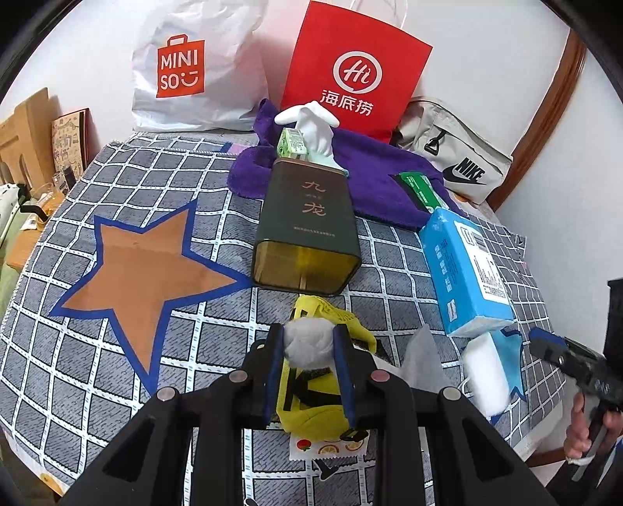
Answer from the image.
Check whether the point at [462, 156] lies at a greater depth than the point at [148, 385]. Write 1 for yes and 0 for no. 1
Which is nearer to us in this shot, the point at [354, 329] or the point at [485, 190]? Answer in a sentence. Checking the point at [354, 329] against the point at [485, 190], the one with less depth is the point at [354, 329].
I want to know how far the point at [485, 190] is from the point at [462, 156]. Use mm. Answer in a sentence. The direct distance between the point at [485, 190] and the point at [462, 156] works out to 140 mm.
